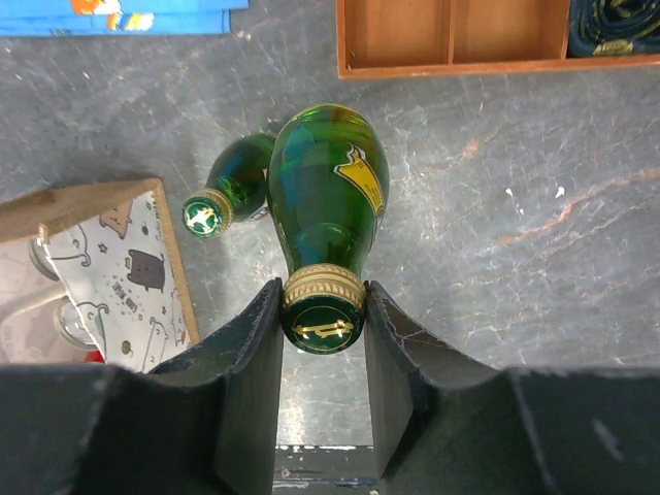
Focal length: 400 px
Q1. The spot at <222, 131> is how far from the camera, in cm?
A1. The camera is 39.7 centimetres from the spot at <222, 131>.

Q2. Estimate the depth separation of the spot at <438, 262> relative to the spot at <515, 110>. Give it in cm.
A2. 5.9 centimetres farther.

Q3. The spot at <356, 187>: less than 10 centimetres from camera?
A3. No

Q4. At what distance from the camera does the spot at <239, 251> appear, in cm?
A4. 44.2 centimetres or so.

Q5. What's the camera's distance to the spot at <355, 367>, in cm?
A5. About 7.4 centimetres from the camera.

